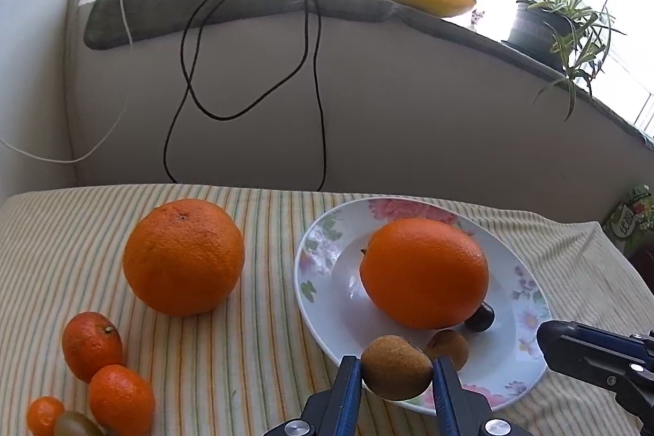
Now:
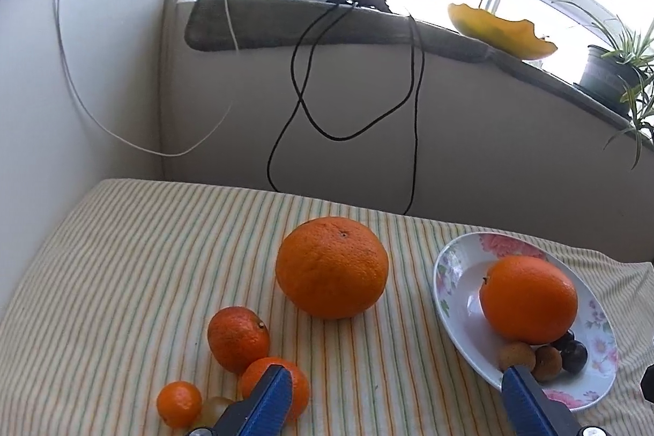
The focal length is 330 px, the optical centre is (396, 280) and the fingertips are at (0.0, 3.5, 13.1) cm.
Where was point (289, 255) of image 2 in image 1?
[128, 248]
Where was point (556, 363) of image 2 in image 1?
[458, 345]
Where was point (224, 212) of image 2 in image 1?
[104, 211]
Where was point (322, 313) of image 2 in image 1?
[173, 310]
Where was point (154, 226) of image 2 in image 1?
[43, 235]
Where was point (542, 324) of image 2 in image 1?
[441, 299]
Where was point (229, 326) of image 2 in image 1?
[73, 334]
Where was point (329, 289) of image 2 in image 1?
[163, 281]
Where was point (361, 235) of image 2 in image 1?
[202, 216]
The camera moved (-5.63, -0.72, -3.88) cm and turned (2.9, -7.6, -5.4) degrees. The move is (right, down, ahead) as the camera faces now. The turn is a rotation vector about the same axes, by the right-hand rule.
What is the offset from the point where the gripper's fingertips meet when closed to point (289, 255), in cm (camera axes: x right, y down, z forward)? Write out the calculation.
Same point in image 1: (128, 248)
Lens distortion: too large to triangulate
Depth ≈ 18.6 cm
Right of the camera ≈ -6.3 cm
Down from the camera ≈ -1.5 cm
Offset = (right, down, depth) - fingertips = (-6.3, -1.5, 18.6) - (0.0, 3.5, 13.1) = (-6.3, -5.0, 5.5) cm
Would closing now pinch that exact spot? no
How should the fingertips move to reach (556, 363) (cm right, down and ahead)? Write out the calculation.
Same point in image 1: (458, 345)
Lens distortion: too large to triangulate
Depth ≈ 21.2 cm
Right of the camera ≈ 11.4 cm
Down from the camera ≈ 5.9 cm
Offset = (right, down, depth) - fingertips = (11.4, 5.9, 21.2) - (0.0, 3.5, 13.1) = (11.4, 2.4, 8.1) cm
Would closing now pinch that exact spot? no
